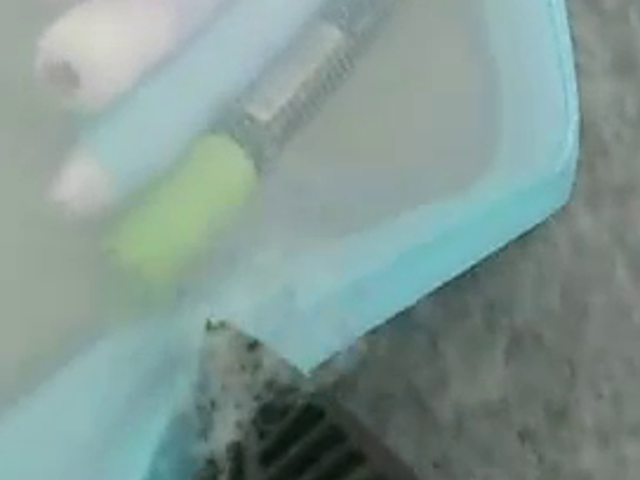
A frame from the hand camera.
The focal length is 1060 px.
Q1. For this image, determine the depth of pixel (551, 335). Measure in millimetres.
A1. Maybe 231 mm.

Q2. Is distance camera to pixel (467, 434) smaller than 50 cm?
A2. yes

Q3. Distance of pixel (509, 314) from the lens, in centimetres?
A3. The camera is 22.7 cm from pixel (509, 314).

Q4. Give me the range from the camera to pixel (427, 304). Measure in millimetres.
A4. The depth is 221 mm.

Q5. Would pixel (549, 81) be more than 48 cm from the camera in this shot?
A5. no

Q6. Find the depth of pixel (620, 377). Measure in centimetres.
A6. 23.6 cm from the camera.

